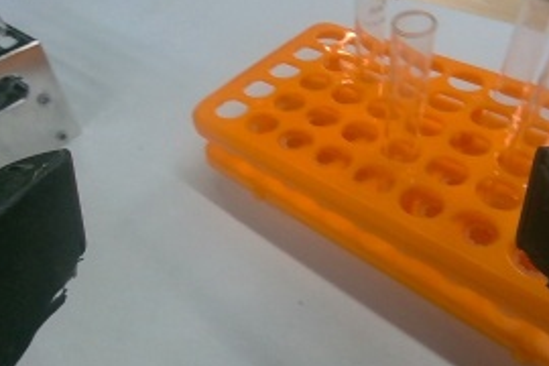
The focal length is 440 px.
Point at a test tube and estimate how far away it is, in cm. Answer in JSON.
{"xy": [413, 23], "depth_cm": 15.4}
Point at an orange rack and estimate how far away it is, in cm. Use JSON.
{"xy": [421, 214], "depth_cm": 18.2}
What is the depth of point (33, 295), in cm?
7.1
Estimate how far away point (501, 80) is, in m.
0.228
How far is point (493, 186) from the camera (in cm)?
18.6
